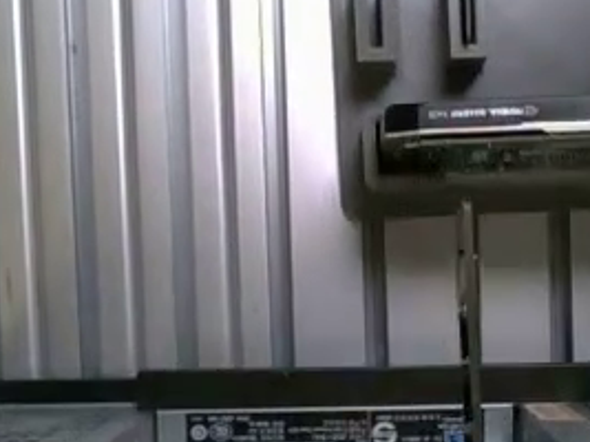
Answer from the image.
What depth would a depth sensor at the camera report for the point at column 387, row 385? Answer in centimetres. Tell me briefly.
I'd say 34.6 cm.
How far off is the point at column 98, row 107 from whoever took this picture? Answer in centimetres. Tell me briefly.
Approximately 37.6 cm.
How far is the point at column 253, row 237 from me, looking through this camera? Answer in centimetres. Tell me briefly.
The depth is 37.1 cm.
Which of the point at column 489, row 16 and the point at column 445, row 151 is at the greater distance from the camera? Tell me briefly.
The point at column 489, row 16, it's more distant.
